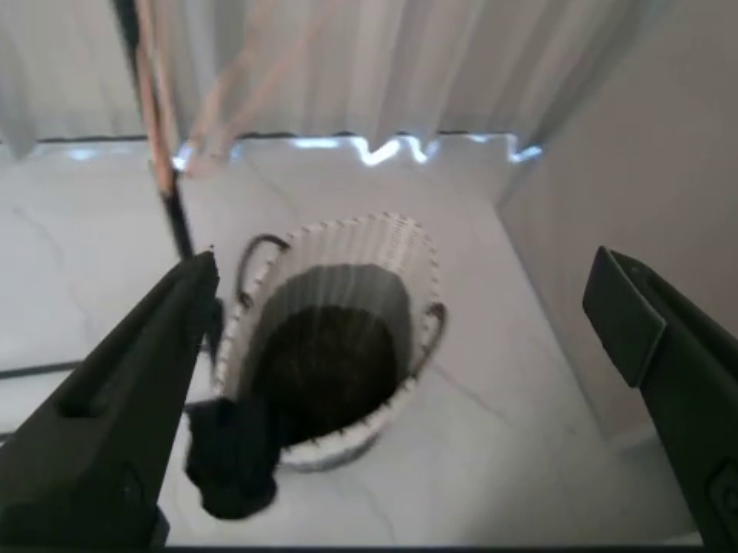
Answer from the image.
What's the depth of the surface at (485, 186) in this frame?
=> 1676 mm
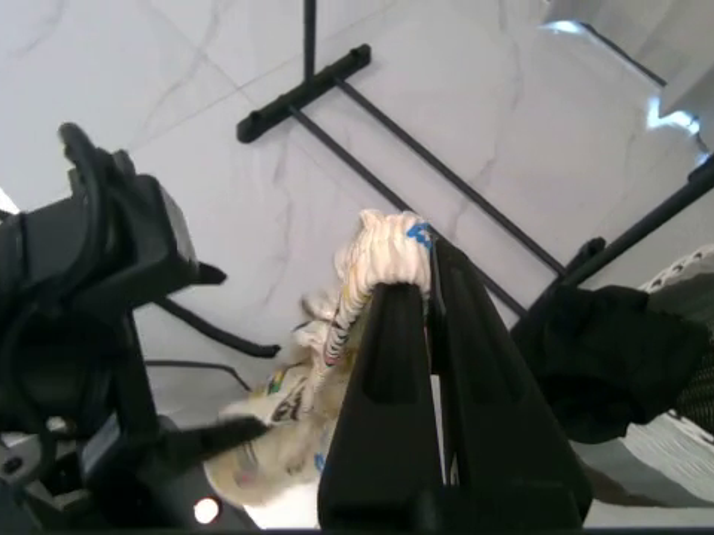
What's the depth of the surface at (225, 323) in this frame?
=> 894 mm
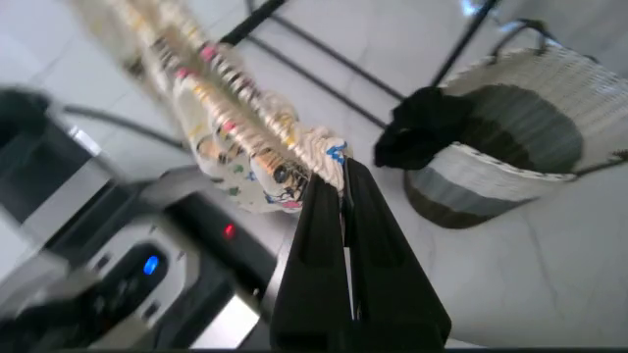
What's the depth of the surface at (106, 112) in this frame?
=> 1054 mm
